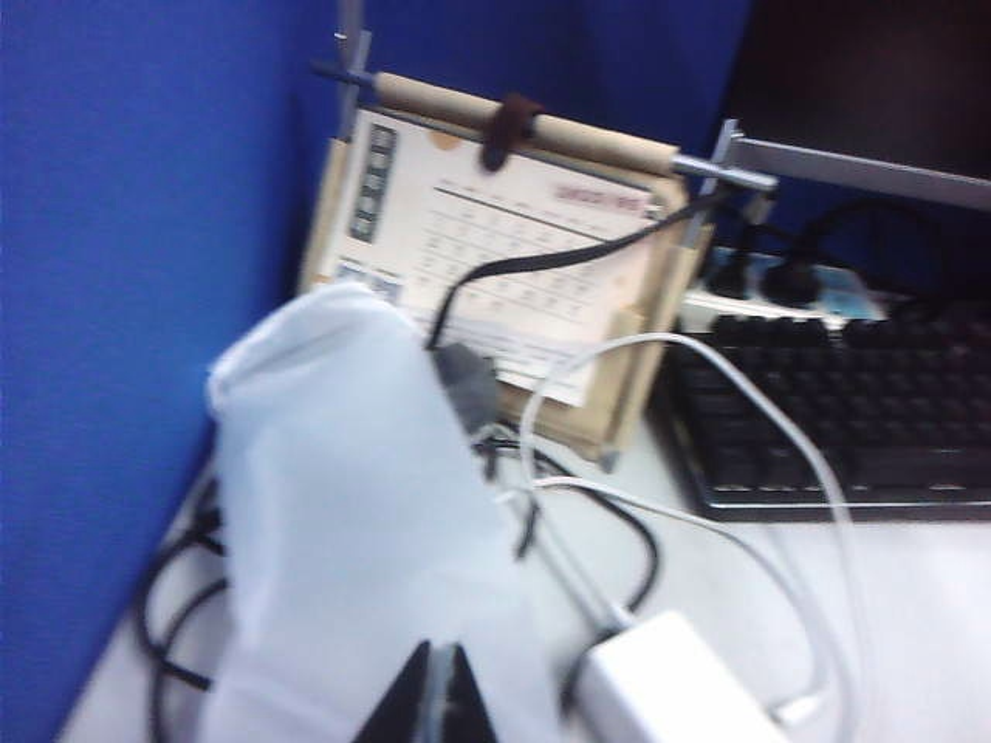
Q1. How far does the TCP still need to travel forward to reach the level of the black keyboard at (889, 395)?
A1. Roughly 27.9 centimeters.

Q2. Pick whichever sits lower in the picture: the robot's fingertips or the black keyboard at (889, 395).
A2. In the picture, the robot's fingertips appear lower than the black keyboard at (889, 395).

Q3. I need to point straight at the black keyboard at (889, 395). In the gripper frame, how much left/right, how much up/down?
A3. Go 22.0 centimeters to the right and 12.4 centimeters down.

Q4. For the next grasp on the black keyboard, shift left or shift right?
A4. For the black keyboard, it's right.

